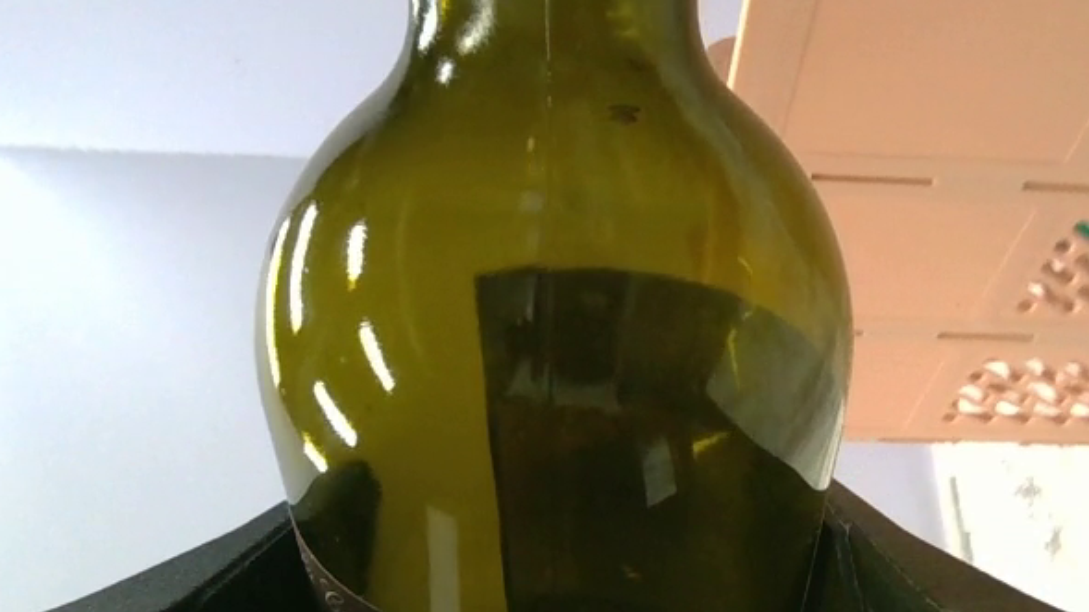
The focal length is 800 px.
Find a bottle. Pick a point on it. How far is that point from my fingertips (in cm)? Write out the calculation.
Where the fingertips would meet: pixel (572, 488), depth ≈ 14.9 cm
Bottle: pixel (553, 339), depth ≈ 7.5 cm
Forward = object depth - fingertip depth = 7.5 - 14.9 = -7.4 cm
Right of the fingertips ≈ 0.2 cm
Down from the fingertips ≈ -2.3 cm
Total distance = sqrt(forward^2 + right^2 + down^2) = sqrt((-7.4)^2 + 0.2^2 + (-2.3)^2) = 7.8 cm
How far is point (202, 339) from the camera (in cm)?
70.9
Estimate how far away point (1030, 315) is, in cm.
33.1
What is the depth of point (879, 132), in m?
0.26
